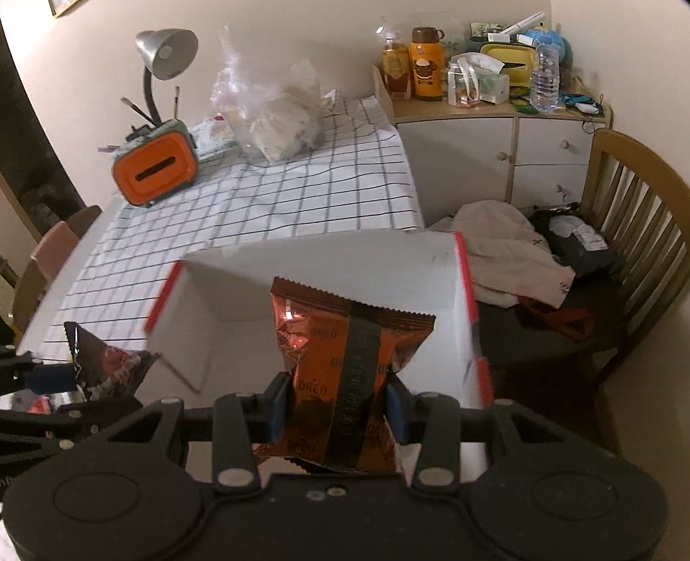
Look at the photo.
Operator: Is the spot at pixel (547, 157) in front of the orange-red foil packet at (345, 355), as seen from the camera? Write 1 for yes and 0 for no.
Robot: 0
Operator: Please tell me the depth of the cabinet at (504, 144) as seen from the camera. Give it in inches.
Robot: 28.1
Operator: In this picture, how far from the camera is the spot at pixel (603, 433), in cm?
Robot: 68.7
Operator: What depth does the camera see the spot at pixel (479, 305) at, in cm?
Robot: 70.1
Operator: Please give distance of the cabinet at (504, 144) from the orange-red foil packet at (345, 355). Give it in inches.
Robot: 31.1
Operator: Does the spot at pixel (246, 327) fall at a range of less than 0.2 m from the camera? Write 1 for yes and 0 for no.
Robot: 0
